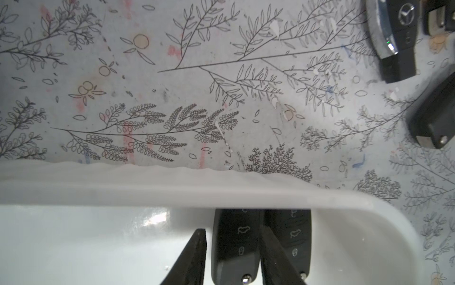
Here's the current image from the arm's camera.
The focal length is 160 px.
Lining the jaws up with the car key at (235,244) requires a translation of 0 cm to the right and 1 cm down.
